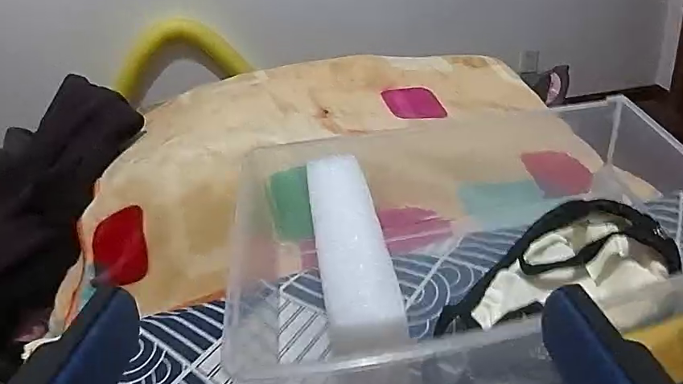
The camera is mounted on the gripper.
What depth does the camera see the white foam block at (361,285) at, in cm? ~17.9 cm
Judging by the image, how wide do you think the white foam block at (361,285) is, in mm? ~28 mm
